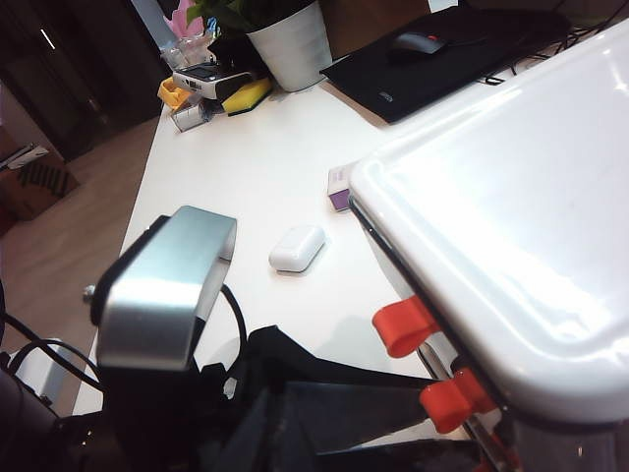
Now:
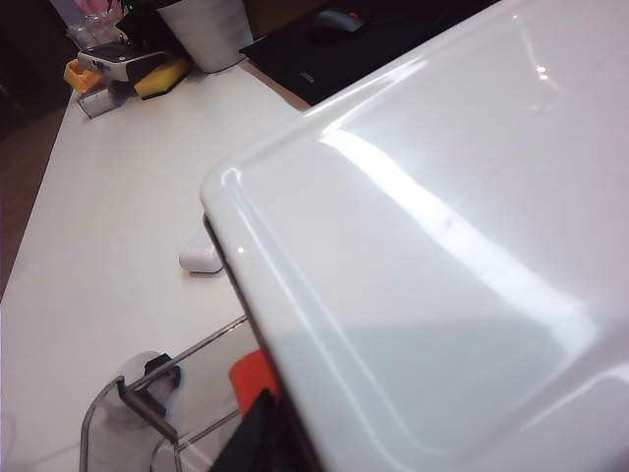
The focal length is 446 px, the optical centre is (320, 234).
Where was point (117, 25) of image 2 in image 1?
[209, 47]
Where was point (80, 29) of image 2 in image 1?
[172, 50]
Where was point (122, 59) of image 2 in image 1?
[212, 79]
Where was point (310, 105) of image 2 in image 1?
[387, 122]
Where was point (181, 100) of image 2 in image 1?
[264, 117]
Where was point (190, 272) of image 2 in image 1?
[277, 271]
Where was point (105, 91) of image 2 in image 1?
[196, 108]
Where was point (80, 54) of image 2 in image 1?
[175, 74]
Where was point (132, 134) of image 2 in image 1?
[220, 147]
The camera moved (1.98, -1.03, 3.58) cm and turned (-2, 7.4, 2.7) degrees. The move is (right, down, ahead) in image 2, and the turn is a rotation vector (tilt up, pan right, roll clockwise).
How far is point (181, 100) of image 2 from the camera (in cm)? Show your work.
Match in image 1: (264, 117)
Lens distortion: small
Without the rotation = (264, 117) rotated by (2, -7.4, -2.7) degrees = (197, 101)
Shift in x = 197 - 181 = 16 px
Pixels from centre = 197 - 320 = -123 px
Depth = (focal length * move right - pixels from centre * move ahead) / shift = (446 * 1.98 - (-123) * 3.58) / 16 = (883.08 - (-440.34)) / 16 = 1323.42 / 16 = 82.7 cm
